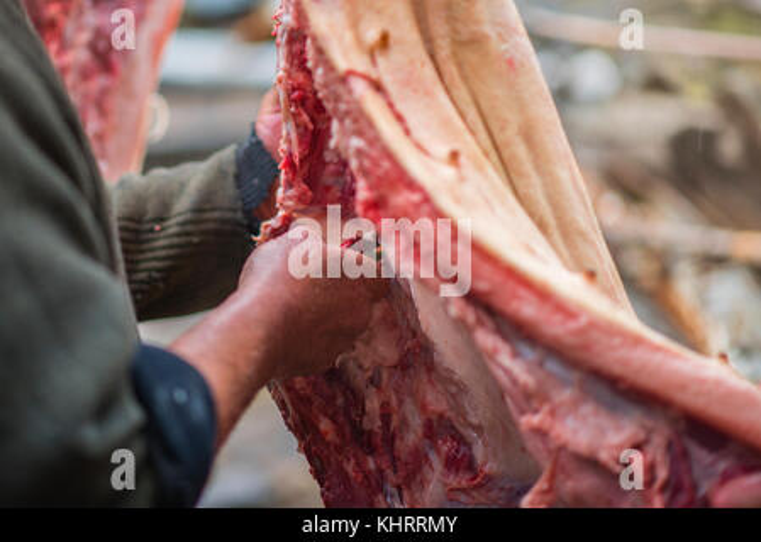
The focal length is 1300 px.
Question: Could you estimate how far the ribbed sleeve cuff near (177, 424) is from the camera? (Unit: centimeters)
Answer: 89.7 centimeters

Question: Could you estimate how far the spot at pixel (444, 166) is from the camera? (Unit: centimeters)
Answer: 99.3 centimeters

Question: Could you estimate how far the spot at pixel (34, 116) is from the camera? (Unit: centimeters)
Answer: 89.5 centimeters

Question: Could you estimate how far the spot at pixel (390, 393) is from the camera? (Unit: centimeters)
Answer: 114.1 centimeters

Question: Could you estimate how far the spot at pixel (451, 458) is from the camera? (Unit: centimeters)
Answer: 111.4 centimeters

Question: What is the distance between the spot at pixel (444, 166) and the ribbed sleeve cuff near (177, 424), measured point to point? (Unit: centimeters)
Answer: 28.2 centimeters

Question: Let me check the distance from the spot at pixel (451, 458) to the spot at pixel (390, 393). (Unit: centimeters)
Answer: 7.9 centimeters

